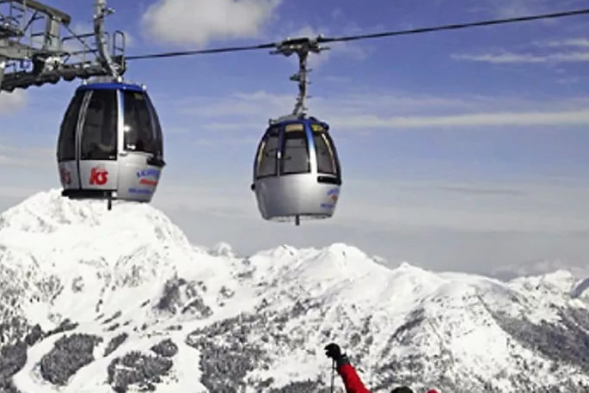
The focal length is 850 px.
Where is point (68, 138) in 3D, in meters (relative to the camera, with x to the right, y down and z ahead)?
(-3.72, -0.98, 13.75)

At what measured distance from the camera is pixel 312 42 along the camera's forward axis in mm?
14129

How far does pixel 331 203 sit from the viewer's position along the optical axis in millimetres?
14824

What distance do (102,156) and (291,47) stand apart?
11.5 feet

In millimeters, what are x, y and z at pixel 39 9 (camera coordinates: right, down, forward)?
(-5104, -3745, 16843)

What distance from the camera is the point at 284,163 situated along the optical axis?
1459cm

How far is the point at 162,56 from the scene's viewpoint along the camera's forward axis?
1520 centimetres

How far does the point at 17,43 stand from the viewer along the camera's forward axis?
16.7 m

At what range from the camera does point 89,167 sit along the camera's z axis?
1355 cm

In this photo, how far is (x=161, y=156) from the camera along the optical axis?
14.2 meters

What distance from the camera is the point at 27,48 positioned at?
16.8 metres

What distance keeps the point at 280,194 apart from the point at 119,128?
2948 millimetres

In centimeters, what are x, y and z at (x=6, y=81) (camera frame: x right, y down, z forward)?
(-596, -243, 1721)

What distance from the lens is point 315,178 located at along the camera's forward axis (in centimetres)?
1455
